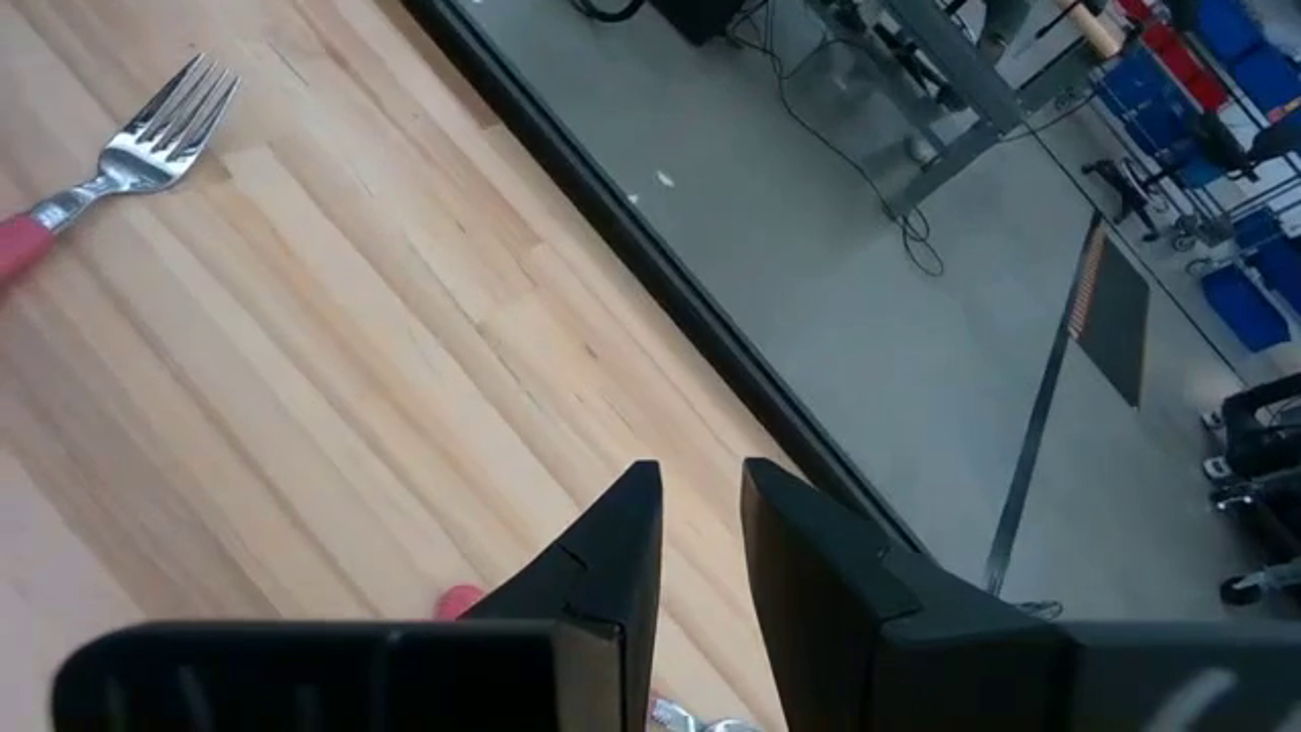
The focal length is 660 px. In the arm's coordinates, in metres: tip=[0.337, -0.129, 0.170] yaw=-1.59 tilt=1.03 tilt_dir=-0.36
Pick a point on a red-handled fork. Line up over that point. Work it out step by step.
Red-handled fork: pixel (155, 145)
Going straight down, the gripper lands at: (430, 655)
Gap right in the image ≈ -0.153 m
Gap up in the image ≈ 0.184 m
Image right, in the arm's axes = (cos(yaw), sin(yaw)) = (cos(-1.59), sin(-1.59)) = (-0.019, -1.000)
Image up, in the arm's axes = (-sin(yaw), cos(yaw)) = (1.000, -0.019)
Move = gap right × image right + gap up × image up = -0.153 × (-0.019, -1.000) + 0.184 × (1.000, -0.019) = (0.187, 0.150) m
New position = tip + move = (0.337, -0.129) + (0.187, 0.150) = (0.524, 0.021) m
Length of the move = √(0.187² + 0.150²) = 0.240 m
Lined up before the move (within 0.02 m)? 0.240 ≥ 0.02, so no
